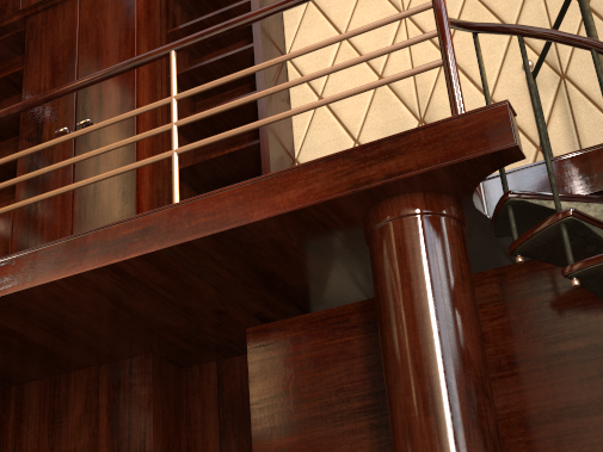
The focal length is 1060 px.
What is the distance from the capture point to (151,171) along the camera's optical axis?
4.78 meters

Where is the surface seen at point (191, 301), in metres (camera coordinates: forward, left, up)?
(4.02, 0.42, -0.29)

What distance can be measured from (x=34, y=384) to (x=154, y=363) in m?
0.63

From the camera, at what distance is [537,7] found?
460 centimetres

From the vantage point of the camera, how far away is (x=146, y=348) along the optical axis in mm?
4430

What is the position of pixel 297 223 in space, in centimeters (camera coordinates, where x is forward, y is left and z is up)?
(352, 1, 1)

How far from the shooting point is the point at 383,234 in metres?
3.39

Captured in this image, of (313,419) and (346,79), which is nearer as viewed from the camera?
(313,419)

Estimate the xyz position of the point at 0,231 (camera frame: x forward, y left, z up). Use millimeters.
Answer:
(4888, 1419, -30)

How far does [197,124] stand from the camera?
16.4 feet

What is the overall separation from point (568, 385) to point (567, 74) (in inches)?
61.4

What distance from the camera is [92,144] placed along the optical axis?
4.84 metres

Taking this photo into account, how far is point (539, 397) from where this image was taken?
337cm

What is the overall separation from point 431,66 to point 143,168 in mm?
1695

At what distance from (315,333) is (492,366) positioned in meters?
0.64

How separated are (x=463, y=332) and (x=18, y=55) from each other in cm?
344

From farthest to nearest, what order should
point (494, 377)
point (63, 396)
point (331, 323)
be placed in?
point (63, 396) → point (331, 323) → point (494, 377)

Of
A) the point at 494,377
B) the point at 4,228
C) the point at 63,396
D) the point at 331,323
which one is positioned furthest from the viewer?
the point at 4,228

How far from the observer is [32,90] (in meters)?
5.19

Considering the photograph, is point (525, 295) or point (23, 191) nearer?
point (525, 295)

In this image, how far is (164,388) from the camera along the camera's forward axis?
448cm

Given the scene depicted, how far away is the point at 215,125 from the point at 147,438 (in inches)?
60.4

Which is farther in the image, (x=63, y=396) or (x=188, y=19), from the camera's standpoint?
(x=188, y=19)
